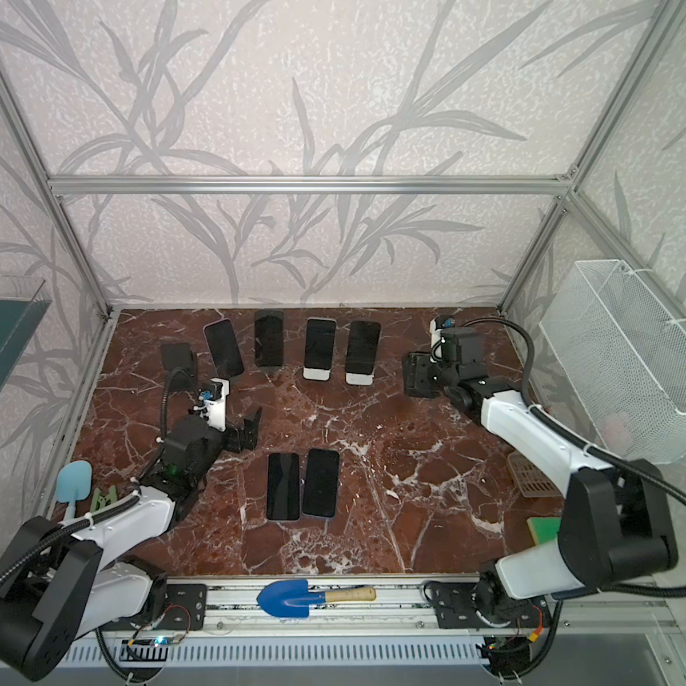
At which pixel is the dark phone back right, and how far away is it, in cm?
(361, 365), 105.1 cm
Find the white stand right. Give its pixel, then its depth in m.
(352, 378), 1.075 m
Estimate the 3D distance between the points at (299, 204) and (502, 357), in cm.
68.2
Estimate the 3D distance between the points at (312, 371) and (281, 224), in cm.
38.6
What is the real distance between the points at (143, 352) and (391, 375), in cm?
66.6
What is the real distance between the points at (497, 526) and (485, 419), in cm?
36.4
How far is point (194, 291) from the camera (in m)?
1.260
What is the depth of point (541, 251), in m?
1.101
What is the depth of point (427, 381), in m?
0.834
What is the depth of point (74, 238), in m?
1.069
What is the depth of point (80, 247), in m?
1.097
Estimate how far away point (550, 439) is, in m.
0.524
